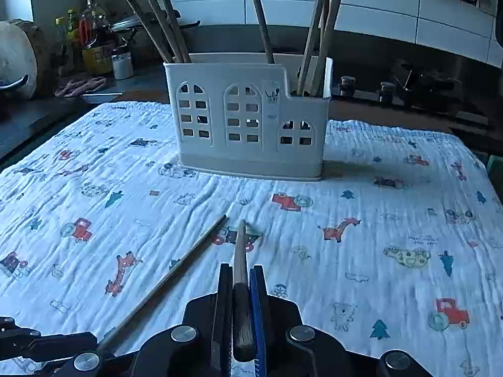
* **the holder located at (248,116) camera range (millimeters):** 343
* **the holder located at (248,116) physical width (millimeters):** 186
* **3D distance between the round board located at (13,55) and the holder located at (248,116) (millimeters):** 895
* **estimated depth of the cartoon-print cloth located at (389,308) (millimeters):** 223
